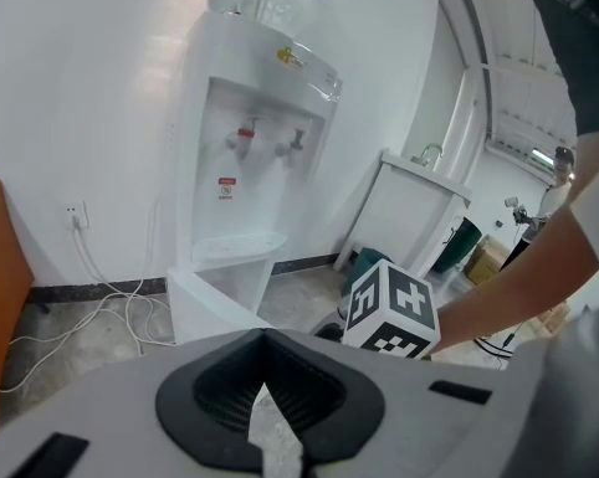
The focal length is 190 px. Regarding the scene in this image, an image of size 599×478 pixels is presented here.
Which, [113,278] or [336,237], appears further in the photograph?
[336,237]

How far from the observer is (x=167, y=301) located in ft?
2.00

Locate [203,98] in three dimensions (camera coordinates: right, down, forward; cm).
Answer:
(-12.0, -19.0, 19.2)

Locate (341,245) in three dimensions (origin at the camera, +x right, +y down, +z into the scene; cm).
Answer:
(28.5, 4.2, 128.9)

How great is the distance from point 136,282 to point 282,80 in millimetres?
785

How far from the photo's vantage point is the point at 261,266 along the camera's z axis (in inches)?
21.46

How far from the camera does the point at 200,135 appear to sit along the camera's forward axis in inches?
9.32

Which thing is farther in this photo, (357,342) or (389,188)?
(389,188)

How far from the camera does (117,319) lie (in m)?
0.45

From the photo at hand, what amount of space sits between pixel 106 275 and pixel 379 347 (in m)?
0.80

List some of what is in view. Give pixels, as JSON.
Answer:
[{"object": "tall white plastic water dispenser", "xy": [257, 162]}]

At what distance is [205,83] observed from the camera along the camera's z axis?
183 mm

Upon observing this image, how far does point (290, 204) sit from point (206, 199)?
7.99 inches

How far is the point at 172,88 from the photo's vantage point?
330 mm

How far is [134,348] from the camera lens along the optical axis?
0.42 meters

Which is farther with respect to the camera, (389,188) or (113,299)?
(389,188)

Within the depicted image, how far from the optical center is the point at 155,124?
35.3 centimetres

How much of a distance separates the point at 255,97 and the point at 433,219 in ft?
3.12
